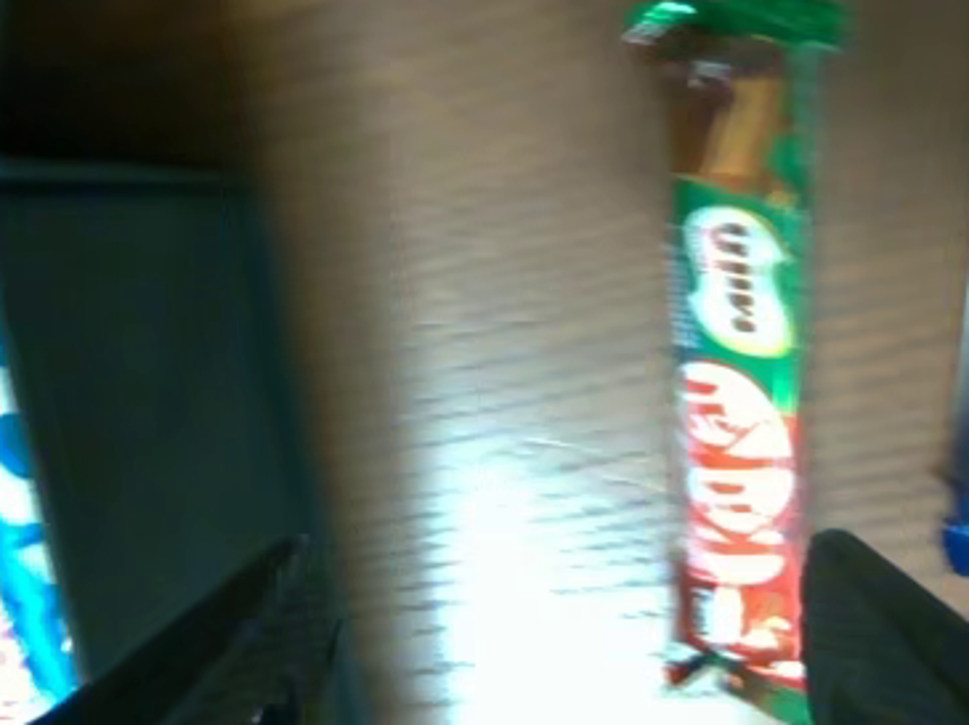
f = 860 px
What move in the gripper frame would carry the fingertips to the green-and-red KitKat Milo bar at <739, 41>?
3 cm to the right / 5 cm up / 9 cm forward
